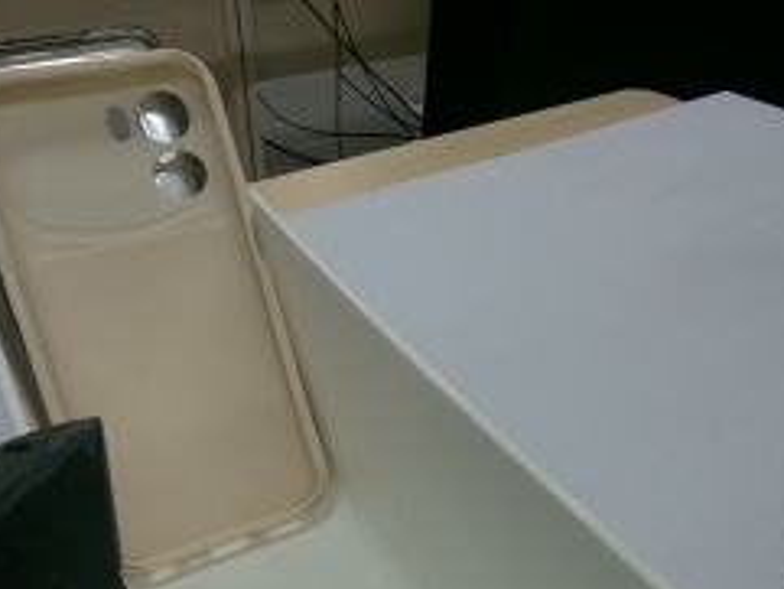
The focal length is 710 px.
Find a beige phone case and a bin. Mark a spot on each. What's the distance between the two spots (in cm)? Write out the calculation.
Beige phone case: pixel (154, 307), depth ~ 24.6 cm
Bin: pixel (496, 489), depth ~ 17.2 cm
Gap in the image plane ~ 12.1 cm
Depth gap = 24.6 - 17.2 = 7.4 cm
Distance = sqrt(gap in the image plane**2 + depth gap**2) = sqrt(12.1**2 + 7.4**2) = 14.2 cm
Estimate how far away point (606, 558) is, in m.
0.144
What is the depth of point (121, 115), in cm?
24.5
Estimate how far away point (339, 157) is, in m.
2.068
